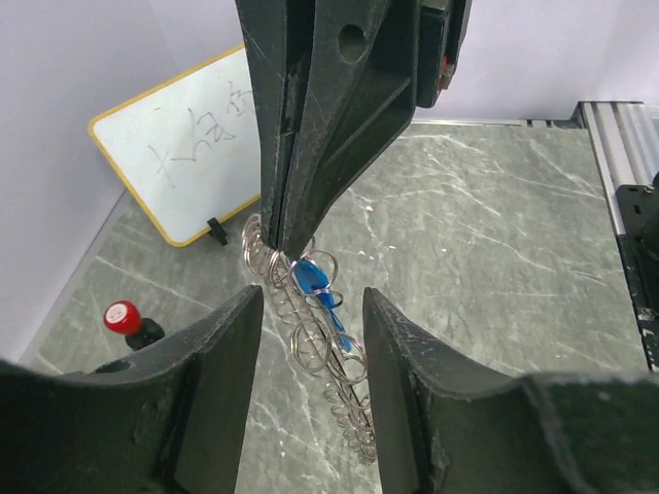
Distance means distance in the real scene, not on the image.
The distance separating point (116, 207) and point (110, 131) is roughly 152 millimetres.
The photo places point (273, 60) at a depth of 121 millimetres.
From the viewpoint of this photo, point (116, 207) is 651 millimetres away.
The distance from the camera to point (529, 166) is 595 millimetres.
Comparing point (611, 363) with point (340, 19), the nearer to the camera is point (340, 19).
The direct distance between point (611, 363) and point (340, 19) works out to 469 millimetres.
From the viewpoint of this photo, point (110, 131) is 540 millimetres away.
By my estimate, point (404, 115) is 164 millimetres from the camera.
